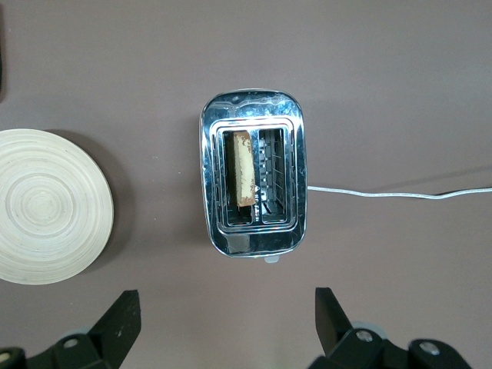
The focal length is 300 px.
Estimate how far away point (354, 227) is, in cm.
64.3
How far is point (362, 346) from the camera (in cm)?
9.9
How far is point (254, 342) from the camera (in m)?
0.667
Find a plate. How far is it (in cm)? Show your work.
Location: (55, 194)
Opposite edges: (56, 135), (56, 281)
Span in pixels = 281 - 135 = 146 px
True span ≈ 28.8 cm
Distance = focal length * true span / span in pixels = 300 * 28.8 / 146 = 59.2 cm
